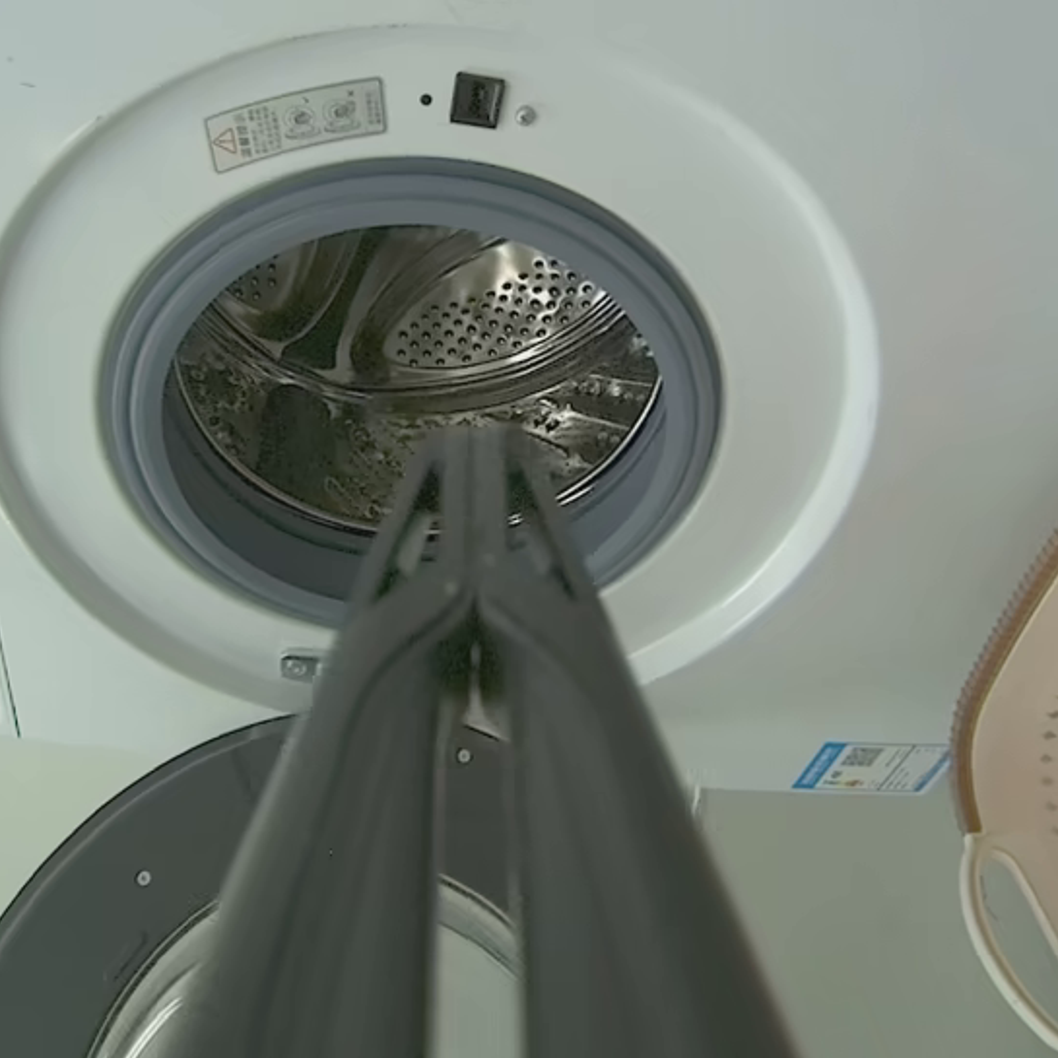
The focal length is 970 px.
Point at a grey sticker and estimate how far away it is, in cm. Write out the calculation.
Position in the image: (334, 113)
Endpoints: (209, 144), (382, 101)
Size in the image = √((382 - 209)² + (144 - 101)²) = 178 px
Physical size ≈ 8.0 cm
Depth = focal length × physical size / size in the image = 970 × 8.0 / 178 = 43.6 cm
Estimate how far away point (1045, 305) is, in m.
0.477
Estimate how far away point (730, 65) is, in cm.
39.6
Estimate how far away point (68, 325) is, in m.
0.485
